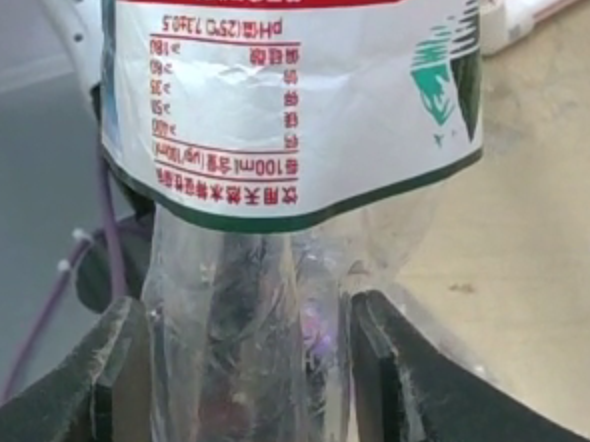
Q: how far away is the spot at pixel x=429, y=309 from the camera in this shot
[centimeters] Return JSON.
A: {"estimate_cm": 52.9}
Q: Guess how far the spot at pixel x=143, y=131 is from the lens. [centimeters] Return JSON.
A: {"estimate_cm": 10.4}
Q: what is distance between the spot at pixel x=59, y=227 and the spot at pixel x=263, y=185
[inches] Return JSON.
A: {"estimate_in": 22.8}
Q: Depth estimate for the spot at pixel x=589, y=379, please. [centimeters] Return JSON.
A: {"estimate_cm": 47.5}
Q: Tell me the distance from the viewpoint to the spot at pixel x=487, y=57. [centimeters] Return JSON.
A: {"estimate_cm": 66.4}
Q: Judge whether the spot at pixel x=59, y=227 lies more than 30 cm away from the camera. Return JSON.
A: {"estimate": true}
